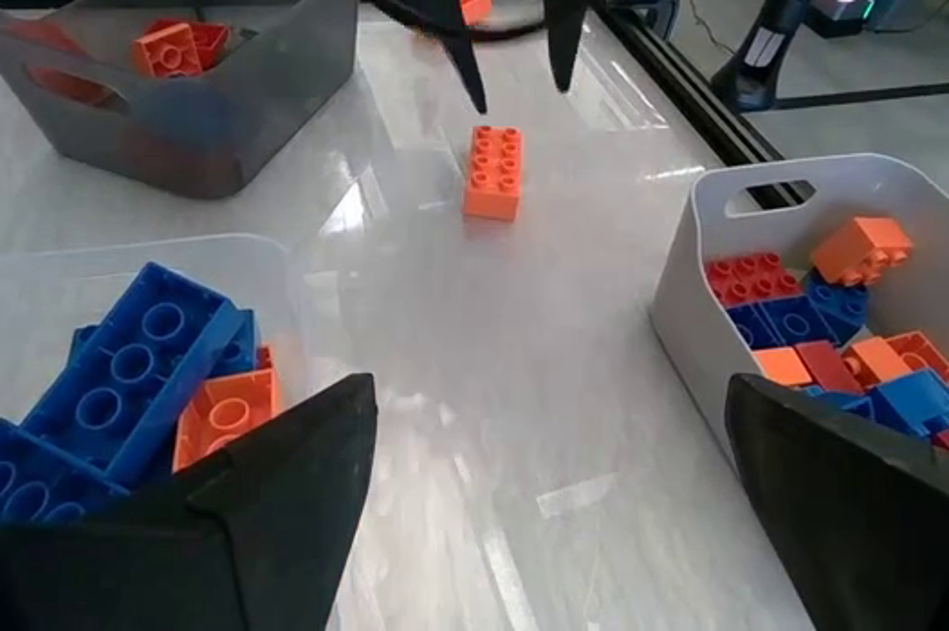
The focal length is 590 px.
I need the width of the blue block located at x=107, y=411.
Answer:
Around 1.5 inches.
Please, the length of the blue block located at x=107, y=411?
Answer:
Around 2.5 inches.
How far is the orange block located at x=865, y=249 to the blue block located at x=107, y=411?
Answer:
Around 13.2 inches.
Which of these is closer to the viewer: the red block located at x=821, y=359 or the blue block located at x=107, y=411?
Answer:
The blue block.
